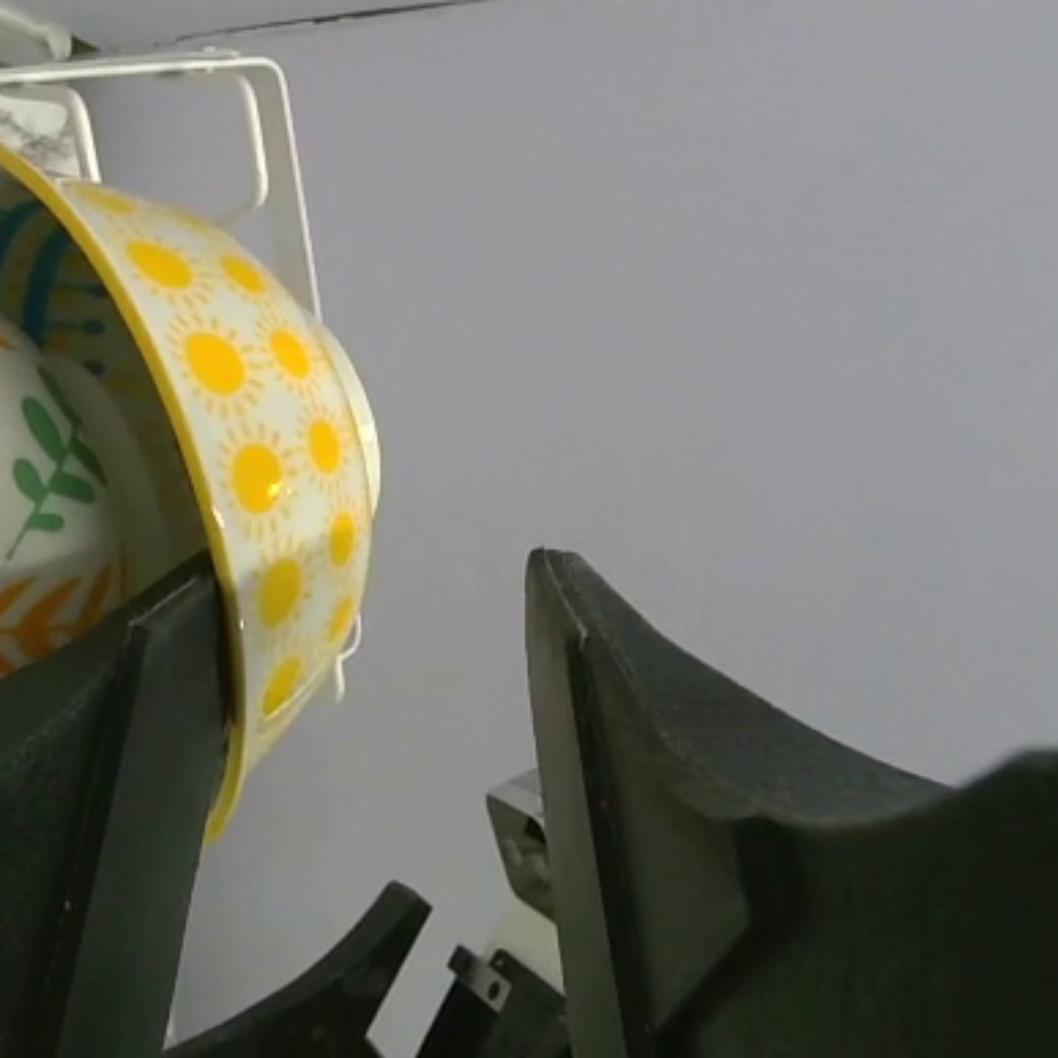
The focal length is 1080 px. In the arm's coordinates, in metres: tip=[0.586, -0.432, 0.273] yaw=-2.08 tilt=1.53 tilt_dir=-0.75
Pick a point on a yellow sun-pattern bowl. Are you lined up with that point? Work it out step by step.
Yellow sun-pattern bowl: at (233, 384)
Going straight down, the gripper lands at: (304, 576)
Gap right in the picture: about -0.018 m
Gap up in the picture: about 0.021 m
Picture right, in the arm's axes = (cos(yaw), sin(yaw)) = (cos(-2.08), sin(-2.08)) = (-0.487, -0.873)
Picture up, in the arm's axes = (-sin(yaw), cos(yaw)) = (0.873, -0.487)
Move = gap right * picture right + gap up * picture up = -0.018 * (-0.487, -0.873) + 0.021 * (0.873, -0.487) = (0.027, 0.005) m
Target = tip + move = (0.586, -0.432) + (0.027, 0.005) = (0.613, -0.427) m
Length of the move = sqrt(0.027^2 + 0.005^2) = 0.027 m
Lined up (within 0.02 m)? 0.027 >= 0.02, so no
